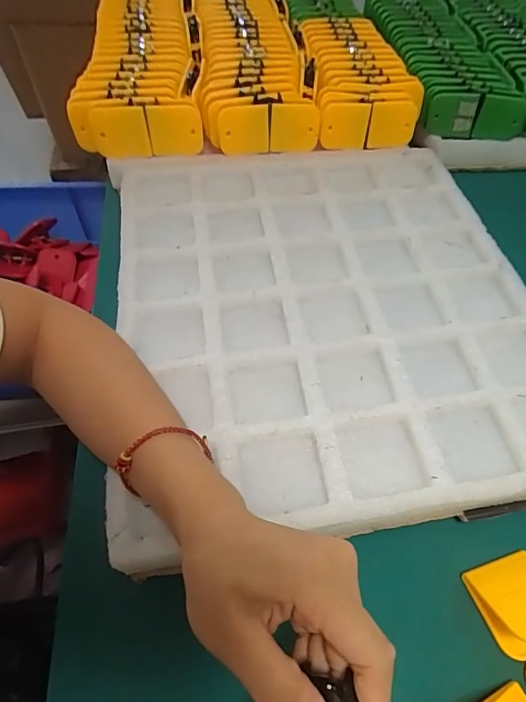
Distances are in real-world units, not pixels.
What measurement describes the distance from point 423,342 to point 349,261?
11.4 centimetres

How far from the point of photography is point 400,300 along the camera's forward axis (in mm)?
385

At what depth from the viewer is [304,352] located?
345 mm

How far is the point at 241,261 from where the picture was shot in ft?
1.405

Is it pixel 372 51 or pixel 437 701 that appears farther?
pixel 372 51

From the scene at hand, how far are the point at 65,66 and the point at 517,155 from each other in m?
1.506

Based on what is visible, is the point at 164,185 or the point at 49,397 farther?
the point at 164,185

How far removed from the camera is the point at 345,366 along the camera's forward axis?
1.115ft

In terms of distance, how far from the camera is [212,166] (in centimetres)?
52.4

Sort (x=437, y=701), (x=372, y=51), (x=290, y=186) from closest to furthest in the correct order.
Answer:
(x=437, y=701) → (x=290, y=186) → (x=372, y=51)

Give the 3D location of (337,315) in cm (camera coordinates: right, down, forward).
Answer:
(6.5, -2.7, 37.5)

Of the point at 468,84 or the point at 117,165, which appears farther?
the point at 468,84

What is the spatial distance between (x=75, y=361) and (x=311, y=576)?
0.207 metres

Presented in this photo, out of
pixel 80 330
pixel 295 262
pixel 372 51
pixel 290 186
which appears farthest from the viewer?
pixel 372 51

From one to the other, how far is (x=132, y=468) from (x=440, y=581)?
20.7 centimetres

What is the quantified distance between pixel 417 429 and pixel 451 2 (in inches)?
31.16

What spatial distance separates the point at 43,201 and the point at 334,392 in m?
0.479

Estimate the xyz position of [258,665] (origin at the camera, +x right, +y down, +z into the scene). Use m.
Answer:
(-0.001, 0.117, 0.146)

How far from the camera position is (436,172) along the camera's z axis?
0.516 m

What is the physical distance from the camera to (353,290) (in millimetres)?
393

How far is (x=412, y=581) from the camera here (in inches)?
10.07

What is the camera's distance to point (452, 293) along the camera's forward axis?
39.2 cm

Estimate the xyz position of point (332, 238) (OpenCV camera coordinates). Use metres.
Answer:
(0.070, -0.104, 0.436)
